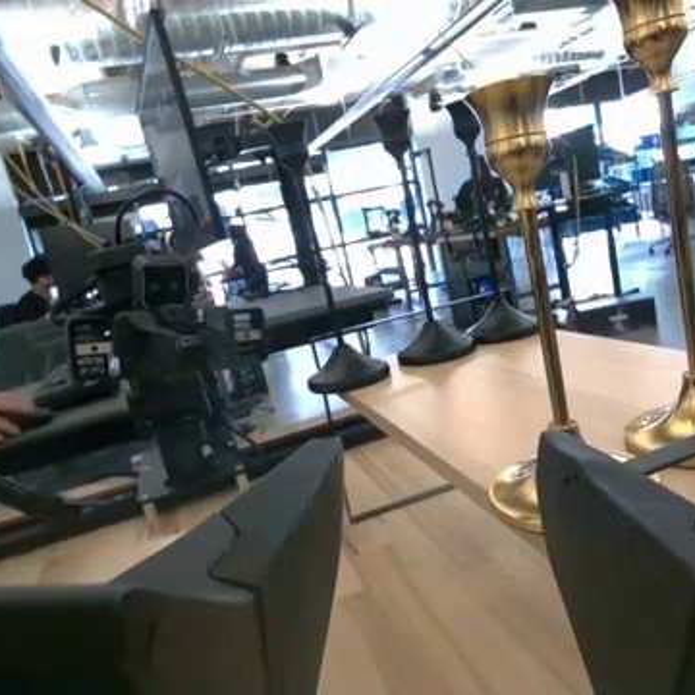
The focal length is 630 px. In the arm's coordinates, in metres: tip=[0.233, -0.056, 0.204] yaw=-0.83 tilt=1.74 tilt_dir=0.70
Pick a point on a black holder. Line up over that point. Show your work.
Black holder: at (441, 344)
Spot straight below the gripper: below the image
Gap right in the image ≈ 0.025 m
Gap up in the image ≈ 0.410 m
Image right, in the arm's axes = (cos(yaw), sin(yaw)) = (cos(-0.83), sin(-0.83)) = (0.675, -0.738)
Image up, in the arm's axes = (-sin(yaw), cos(yaw)) = (0.738, 0.675)
Move = gap right × image right + gap up × image up = 0.025 × (0.675, -0.738) + 0.410 × (0.738, 0.675) = (0.319, 0.258) m
Goal = tip + move = (0.233, -0.056) + (0.319, 0.258) = (0.552, 0.202) m
Distance to move = √(0.319² + 0.258²) = 0.410 m
Already lined up (within 0.02 m)? 0.410 ≥ 0.02, so no
